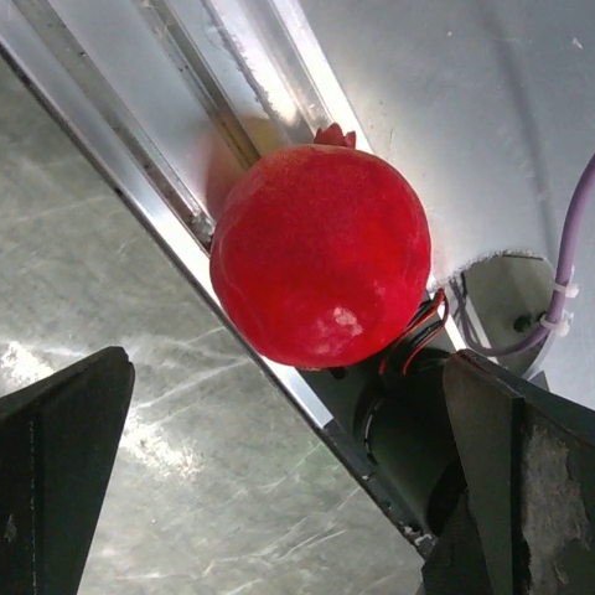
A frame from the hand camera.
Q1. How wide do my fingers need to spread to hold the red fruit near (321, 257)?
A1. 7.0 centimeters

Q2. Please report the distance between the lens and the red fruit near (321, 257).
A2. 15.2 centimeters

